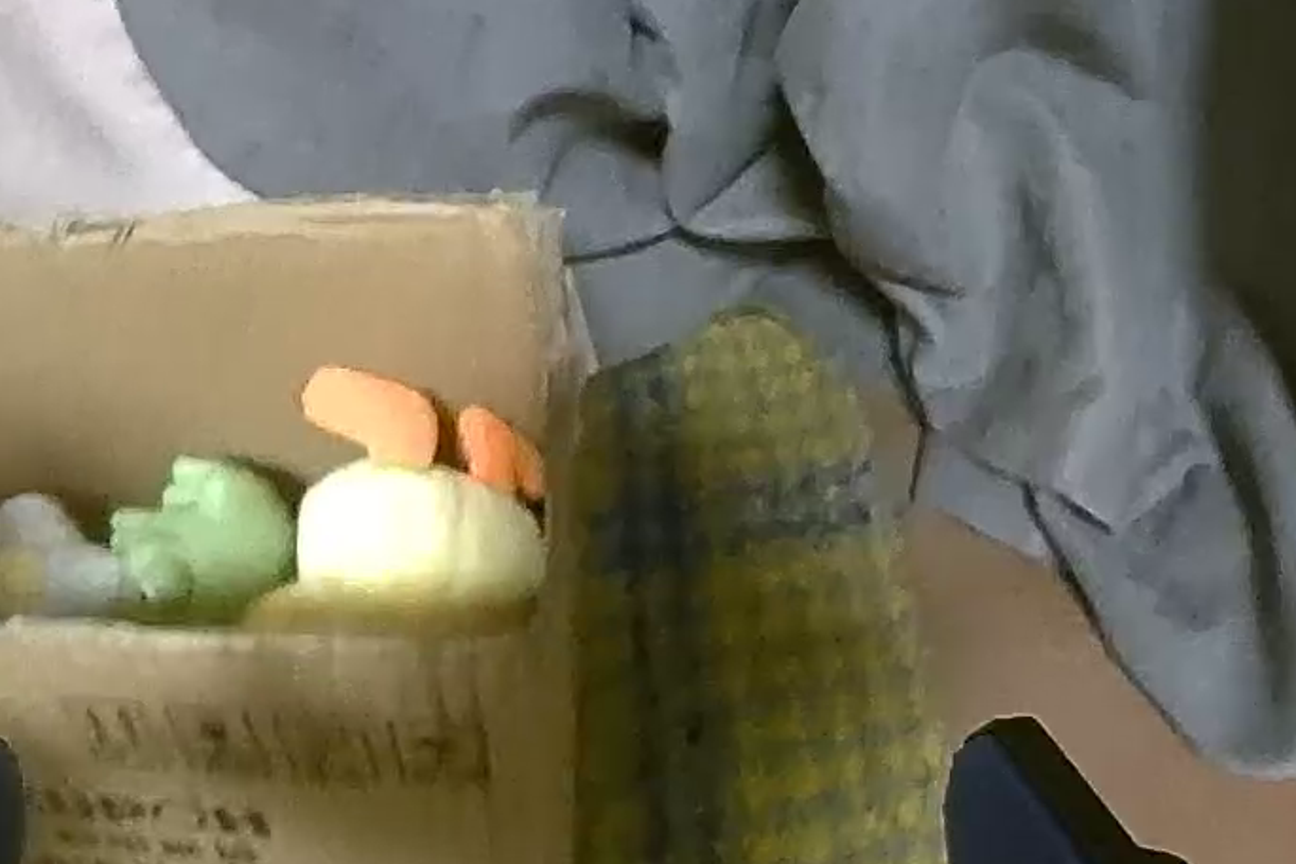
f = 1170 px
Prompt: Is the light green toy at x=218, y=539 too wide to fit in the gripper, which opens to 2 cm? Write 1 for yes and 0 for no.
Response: 1

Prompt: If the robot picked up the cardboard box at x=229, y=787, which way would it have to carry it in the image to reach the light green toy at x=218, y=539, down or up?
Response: Up.

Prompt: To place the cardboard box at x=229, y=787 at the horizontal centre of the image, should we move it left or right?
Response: Right.

